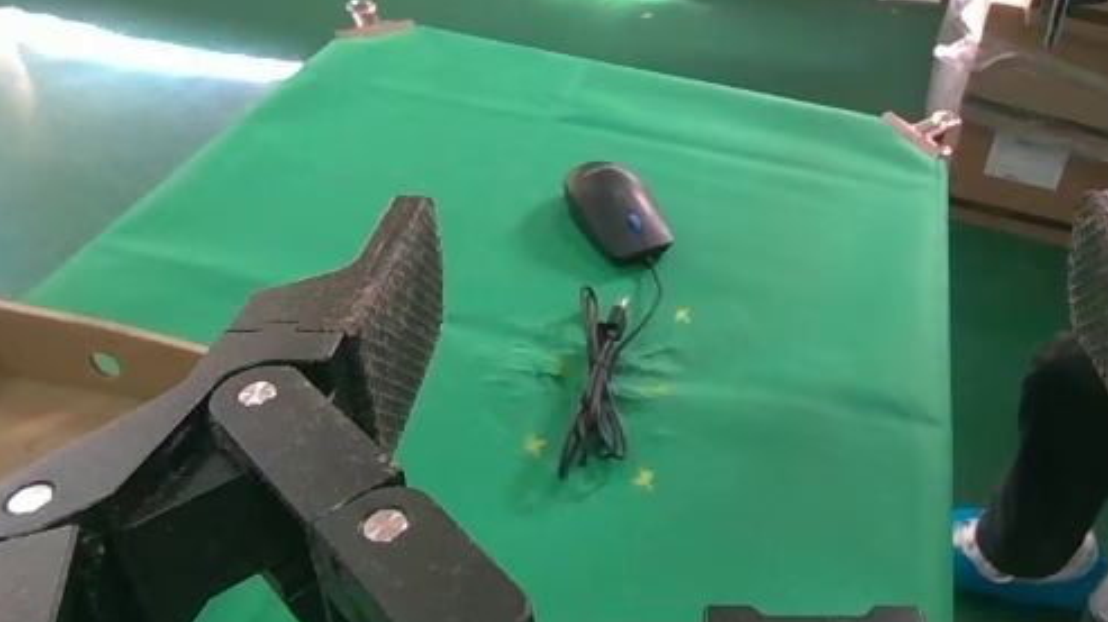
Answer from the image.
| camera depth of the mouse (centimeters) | 73 |
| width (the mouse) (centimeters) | 6 |
